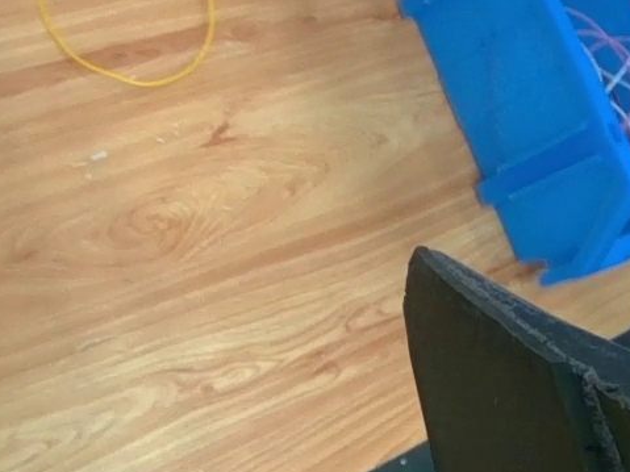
[request] The point at (162, 410): more than 200 mm from the lens or not?
[reply] yes
[request] quick check: the point at (187, 418) or the point at (303, 42) closer to cam?
[reply] Of the point at (187, 418) and the point at (303, 42), the camera is closer to the point at (187, 418).
[request] Less than 1000 mm between the lens and the point at (107, 87)?
[reply] yes
